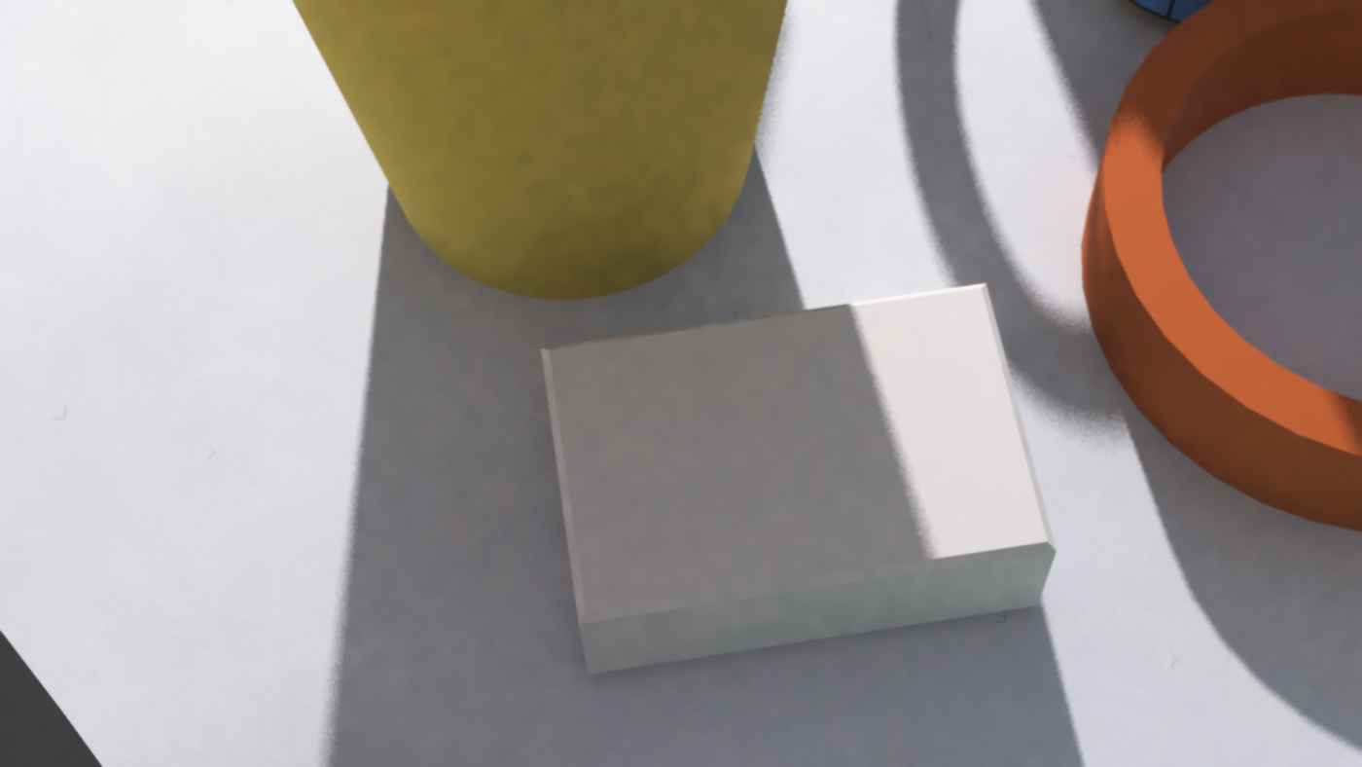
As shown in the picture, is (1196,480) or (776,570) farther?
(1196,480)

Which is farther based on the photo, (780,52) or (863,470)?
(780,52)

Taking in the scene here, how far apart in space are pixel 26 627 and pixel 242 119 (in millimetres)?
99

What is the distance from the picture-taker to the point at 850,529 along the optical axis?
0.292m

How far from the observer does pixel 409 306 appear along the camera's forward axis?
1.113ft

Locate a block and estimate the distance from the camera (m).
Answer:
(794, 478), 0.296 m

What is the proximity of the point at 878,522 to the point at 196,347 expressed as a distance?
0.121 metres

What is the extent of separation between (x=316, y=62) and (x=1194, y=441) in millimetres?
168

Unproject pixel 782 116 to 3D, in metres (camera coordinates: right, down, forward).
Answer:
(0.018, -0.047, 0.356)

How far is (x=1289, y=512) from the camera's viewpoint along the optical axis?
0.317 meters

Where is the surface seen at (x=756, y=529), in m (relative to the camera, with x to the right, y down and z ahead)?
(0.011, 0.021, 0.293)

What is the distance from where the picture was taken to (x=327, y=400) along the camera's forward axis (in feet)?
1.086

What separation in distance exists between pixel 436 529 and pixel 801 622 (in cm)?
6.1

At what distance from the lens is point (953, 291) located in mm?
311

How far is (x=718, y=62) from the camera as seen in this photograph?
11.23 inches

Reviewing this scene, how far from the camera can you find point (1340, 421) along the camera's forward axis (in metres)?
0.298

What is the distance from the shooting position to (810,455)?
0.298m

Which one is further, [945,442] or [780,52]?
[780,52]
